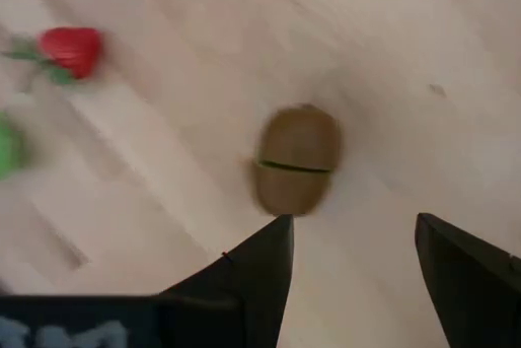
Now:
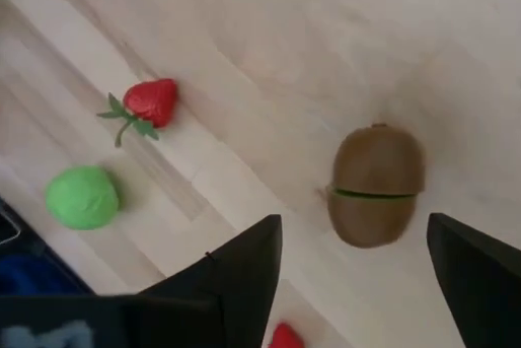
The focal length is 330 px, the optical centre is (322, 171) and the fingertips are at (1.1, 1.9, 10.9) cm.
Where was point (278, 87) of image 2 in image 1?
[213, 56]
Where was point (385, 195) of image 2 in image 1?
[306, 168]
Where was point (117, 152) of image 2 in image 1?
[24, 100]
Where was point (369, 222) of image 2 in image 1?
[288, 192]
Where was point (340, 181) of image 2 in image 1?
[266, 153]
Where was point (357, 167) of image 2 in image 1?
[284, 142]
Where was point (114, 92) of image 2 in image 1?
[26, 32]
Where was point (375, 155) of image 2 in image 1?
[299, 131]
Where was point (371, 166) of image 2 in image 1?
[297, 142]
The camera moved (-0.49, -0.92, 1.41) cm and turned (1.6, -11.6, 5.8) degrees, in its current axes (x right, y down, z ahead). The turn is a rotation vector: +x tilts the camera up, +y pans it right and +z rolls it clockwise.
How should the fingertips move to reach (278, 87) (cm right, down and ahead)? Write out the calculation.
Match in image 1: (213, 56)
Lens distortion: small
Without the rotation = (213, 56) rotated by (-1.6, 11.6, -5.8) degrees = (274, 79)
Parallax in y = 79 - 87 = -8 px, too small to triangulate
Estimated depth ≈ 20.7 cm
Right of the camera = (x - centre x) × depth / focal length = (278 - 322) × 20.7 / 330 = -2.8 cm
Down from the camera = (y - centre y) × depth / focal length = (87 - 171) × 20.7 / 330 = -5.3 cm
From the fingertips = (right, down, depth) - fingertips = (-2.8, -5.3, 20.7) - (1.1, 1.9, 10.9) = (-3.9, -7.2, 9.8) cm
Would closing now pinch that exact spot? no
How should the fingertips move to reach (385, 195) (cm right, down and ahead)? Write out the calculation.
Match in image 1: (306, 168)
Lens distortion: small
Without the rotation = (306, 168) rotated by (-1.6, 11.6, -5.8) degrees = (373, 175)
Parallax in y = 175 - 195 = -20 px
Pixels from centre = 175 - 171 = 4 px
Depth = (focal length × move down - pixels from centre × move ahead) / parallax = (330 × (-0.92) - 4 × 1.41) / (-20) = (-303.6 - 5.64) / (-20) = -309.24 / (-20) = 15.5 cm
Right of the camera = (x - centre x) × depth / focal length = (385 - 322) × 15.5 / 330 = 3.0 cm
Down from the camera = (y - centre y) × depth / focal length = (195 - 171) × 15.5 / 330 = 1.1 cm
From the fingertips = (right, down, depth) - fingertips = (3.0, 1.1, 15.5) - (1.1, 1.9, 10.9) = (1.9, -0.8, 4.6) cm
Would closing now pinch that exact spot? no
